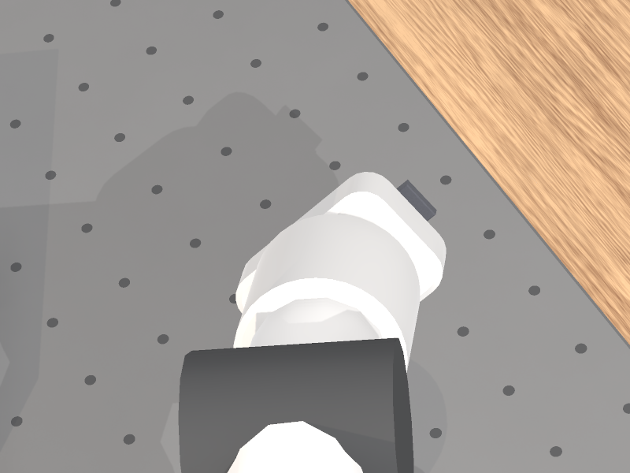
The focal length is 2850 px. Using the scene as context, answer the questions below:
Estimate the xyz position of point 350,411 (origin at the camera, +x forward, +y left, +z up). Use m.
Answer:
(1.055, -0.013, -0.065)

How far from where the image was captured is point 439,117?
1.446 metres

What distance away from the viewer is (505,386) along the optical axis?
134.9 centimetres

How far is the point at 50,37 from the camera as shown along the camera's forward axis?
1512mm

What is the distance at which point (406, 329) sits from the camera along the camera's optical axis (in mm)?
1161

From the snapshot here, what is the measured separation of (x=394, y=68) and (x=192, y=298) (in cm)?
16.8

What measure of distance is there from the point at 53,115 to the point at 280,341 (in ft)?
1.319

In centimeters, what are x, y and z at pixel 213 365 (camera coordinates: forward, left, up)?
(107.8, 3.9, -4.9)

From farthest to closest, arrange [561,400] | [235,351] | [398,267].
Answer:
[561,400], [398,267], [235,351]

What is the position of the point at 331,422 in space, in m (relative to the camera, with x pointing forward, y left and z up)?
(1.055, -0.006, -0.069)

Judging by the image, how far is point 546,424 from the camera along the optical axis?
4.376ft

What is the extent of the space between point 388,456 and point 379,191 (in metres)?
0.188

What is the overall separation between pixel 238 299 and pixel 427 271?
8.4 cm

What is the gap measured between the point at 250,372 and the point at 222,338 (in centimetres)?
31.7

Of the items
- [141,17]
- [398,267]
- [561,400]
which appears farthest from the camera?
[141,17]

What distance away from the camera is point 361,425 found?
1054 mm

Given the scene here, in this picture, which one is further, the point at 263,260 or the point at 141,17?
the point at 141,17

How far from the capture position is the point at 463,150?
1.432 m

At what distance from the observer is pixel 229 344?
1.384 meters

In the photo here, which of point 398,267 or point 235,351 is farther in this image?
point 398,267

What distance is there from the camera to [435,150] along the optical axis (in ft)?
4.706

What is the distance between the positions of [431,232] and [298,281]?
102 mm
